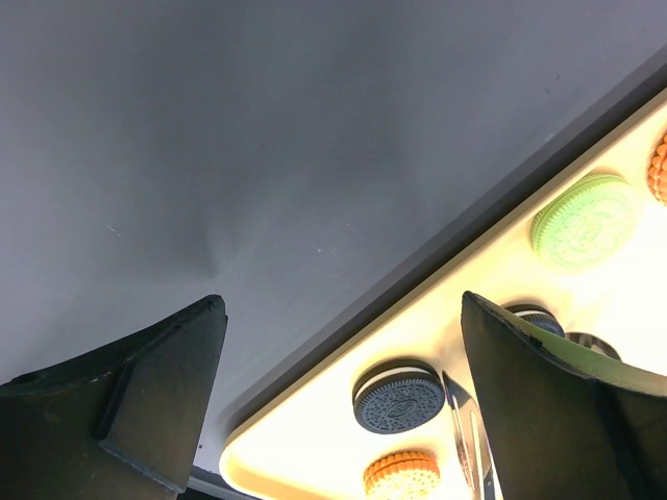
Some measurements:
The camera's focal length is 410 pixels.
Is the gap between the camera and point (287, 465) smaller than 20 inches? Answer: Yes
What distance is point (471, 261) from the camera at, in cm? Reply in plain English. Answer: Point (471, 261) has a depth from the camera of 15.7 centimeters.
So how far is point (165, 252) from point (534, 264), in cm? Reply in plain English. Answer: A string stretched from point (165, 252) to point (534, 264) would measure 15.4 centimeters.
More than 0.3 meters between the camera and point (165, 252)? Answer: No
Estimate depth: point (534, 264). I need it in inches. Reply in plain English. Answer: The camera sees point (534, 264) at a depth of 7.1 inches.
